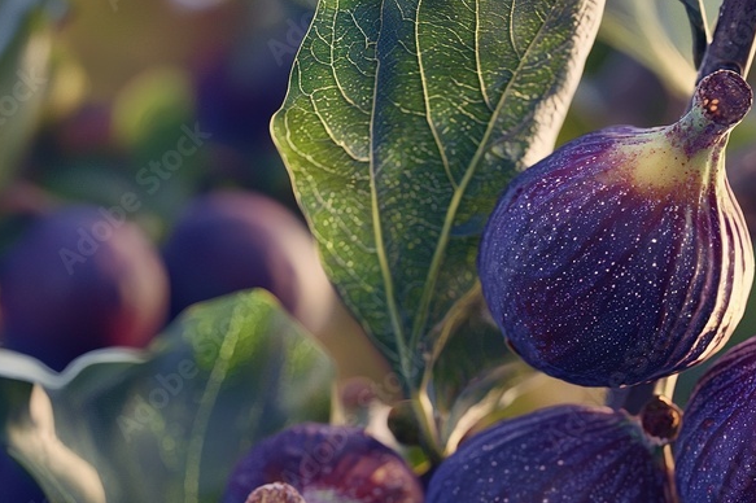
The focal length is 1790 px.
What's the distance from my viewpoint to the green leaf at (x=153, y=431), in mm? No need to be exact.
424 mm

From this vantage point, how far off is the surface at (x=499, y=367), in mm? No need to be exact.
383 mm

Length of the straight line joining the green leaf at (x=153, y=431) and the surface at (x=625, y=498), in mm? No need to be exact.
139 mm

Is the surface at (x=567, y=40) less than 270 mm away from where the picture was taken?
no

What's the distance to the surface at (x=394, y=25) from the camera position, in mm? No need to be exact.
337 mm

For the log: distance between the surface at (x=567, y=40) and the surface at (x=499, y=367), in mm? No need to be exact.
77 mm

